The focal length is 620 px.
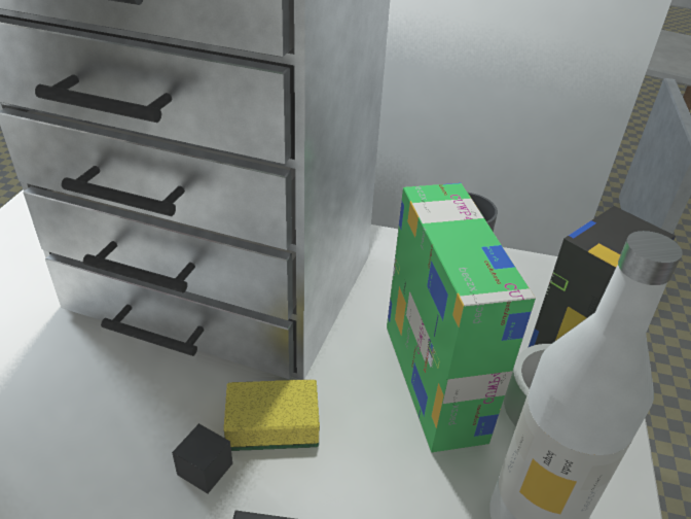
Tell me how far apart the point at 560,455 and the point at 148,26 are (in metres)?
0.429

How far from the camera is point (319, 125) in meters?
0.508

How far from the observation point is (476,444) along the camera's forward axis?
1.988 ft

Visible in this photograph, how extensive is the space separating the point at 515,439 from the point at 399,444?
0.481 ft

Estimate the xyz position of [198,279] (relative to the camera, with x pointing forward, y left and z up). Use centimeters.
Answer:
(60.4, 14.3, -2.0)

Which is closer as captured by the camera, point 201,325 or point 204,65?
point 204,65

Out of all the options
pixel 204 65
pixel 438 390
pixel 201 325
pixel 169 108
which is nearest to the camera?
pixel 204 65

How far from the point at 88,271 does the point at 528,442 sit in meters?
0.467

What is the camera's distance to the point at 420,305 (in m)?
0.589

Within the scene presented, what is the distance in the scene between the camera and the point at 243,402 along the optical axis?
59.4 centimetres

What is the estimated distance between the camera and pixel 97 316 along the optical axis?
2.300ft

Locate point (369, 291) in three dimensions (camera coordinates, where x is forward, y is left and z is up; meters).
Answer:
(0.776, -0.030, -0.040)

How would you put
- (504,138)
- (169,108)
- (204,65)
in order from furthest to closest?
(504,138) > (169,108) > (204,65)

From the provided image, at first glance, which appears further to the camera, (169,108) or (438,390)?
(438,390)

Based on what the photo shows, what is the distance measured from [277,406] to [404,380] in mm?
149

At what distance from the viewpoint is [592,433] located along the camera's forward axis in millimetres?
418

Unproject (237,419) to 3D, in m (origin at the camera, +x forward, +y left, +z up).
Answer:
(0.578, 0.101, -0.149)

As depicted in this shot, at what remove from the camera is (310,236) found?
1.828ft

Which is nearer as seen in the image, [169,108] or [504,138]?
[169,108]

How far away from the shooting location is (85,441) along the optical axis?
1.939 feet

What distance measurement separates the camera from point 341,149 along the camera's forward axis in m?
0.588

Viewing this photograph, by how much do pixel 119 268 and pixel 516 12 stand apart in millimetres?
684

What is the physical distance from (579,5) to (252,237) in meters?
0.642
